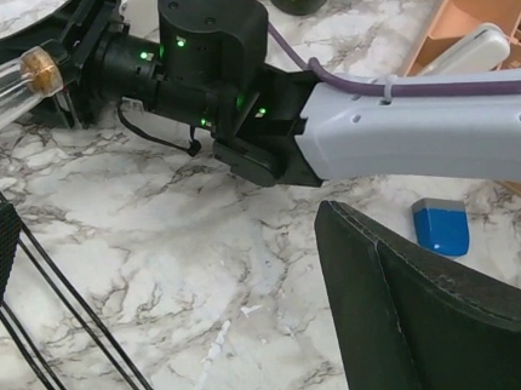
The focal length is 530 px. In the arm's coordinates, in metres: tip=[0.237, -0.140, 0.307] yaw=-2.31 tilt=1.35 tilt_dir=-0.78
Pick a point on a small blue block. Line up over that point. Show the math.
Small blue block: pixel (441, 219)
Where the gripper would land: (118, 342)
Error right in the picture ~ 0.284 m
Error up in the picture ~ 0.105 m
Picture right, in the arm's axes = (cos(yaw), sin(yaw)) = (cos(-2.31), sin(-2.31)) = (-0.674, -0.739)
Picture up, in the arm's axes = (-sin(yaw), cos(yaw)) = (0.739, -0.674)
Move = error right * picture right + error up * picture up = 0.284 * (-0.674, -0.739) + 0.105 * (0.739, -0.674) = (-0.114, -0.281) m
New position = tip + move = (0.237, -0.140) + (-0.114, -0.281) = (0.123, -0.421) m
Length of the move = sqrt((-0.114)**2 + (-0.281)**2) = 0.303 m
Lined up before moving (within 0.02 m)? 0.303 >= 0.02, so no
